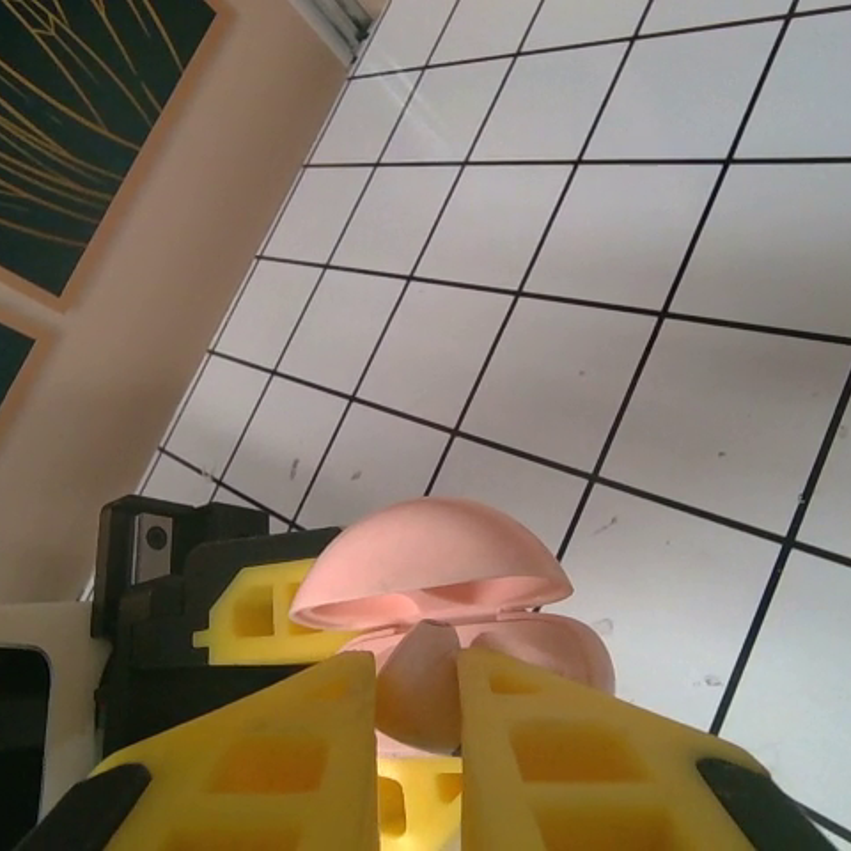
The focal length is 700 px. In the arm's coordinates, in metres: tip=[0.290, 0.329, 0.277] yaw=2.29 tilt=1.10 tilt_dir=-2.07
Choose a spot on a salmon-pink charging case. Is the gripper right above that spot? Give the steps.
Salmon-pink charging case: pixel (456, 562)
Where the gripper would land: (419, 691)
Gap right in the picture ≈ 0.004 m
Gap up in the picture ≈ 0.019 m
Picture right, in the arm's axes = (cos(yaw), sin(yaw)) = (cos(2.29), sin(2.29)) = (-0.659, 0.752)
Picture up, in the arm's axes = (-sin(yaw), cos(yaw)) = (-0.752, -0.659)
Move = gap right × picture right + gap up × picture up = 0.004 × (-0.659, 0.752) + 0.019 × (-0.752, -0.659) = (-0.017, -0.010) m
Target = tip + move = (0.290, 0.329) + (-0.017, -0.010) = (0.273, 0.319) m
Distance to move = √((-0.017)² + (-0.010)²) = 0.01972 m
Lined up (within 0.02 m)? 0.01972 < 0.02, so yes
